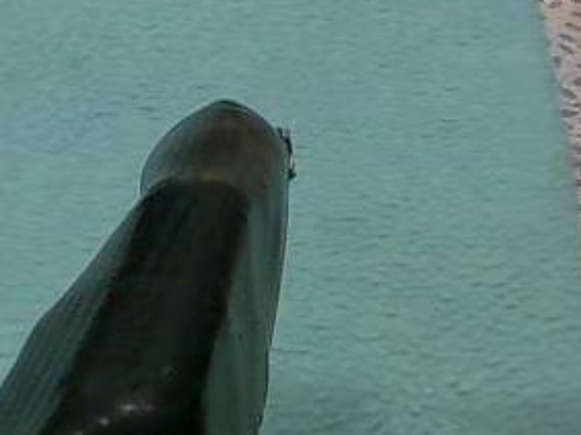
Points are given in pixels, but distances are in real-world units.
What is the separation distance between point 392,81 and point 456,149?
0.025 metres

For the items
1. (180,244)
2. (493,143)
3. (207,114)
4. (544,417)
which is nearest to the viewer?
(180,244)

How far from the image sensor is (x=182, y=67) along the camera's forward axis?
0.659 feet

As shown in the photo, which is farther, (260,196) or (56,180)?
(56,180)

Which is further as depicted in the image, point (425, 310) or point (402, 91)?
point (402, 91)

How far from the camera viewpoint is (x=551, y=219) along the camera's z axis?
191 mm

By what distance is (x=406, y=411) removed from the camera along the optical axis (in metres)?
0.166

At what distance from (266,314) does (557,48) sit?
166 millimetres

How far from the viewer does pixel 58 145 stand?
0.186 metres

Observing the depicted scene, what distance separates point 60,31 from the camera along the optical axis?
20.1cm

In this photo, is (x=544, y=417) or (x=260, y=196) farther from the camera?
(x=544, y=417)

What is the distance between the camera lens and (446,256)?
18.2cm

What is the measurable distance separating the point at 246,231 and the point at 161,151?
0.025 m

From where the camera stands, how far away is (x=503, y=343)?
0.173 meters

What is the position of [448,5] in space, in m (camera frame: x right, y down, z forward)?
(0.044, -0.059, 0.226)

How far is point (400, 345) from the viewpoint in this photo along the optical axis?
17.1 cm

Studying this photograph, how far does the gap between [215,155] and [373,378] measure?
95mm

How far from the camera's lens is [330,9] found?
0.721 ft

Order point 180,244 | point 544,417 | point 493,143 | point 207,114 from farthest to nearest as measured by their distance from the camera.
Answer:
point 493,143 > point 544,417 > point 207,114 > point 180,244

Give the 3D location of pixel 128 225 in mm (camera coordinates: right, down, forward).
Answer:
(-14, 1, 75)

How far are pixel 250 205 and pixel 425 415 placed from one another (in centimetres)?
10.0

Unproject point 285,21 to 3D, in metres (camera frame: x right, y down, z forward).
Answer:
(-0.001, -0.051, 0.215)

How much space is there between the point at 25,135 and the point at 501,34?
0.125 meters
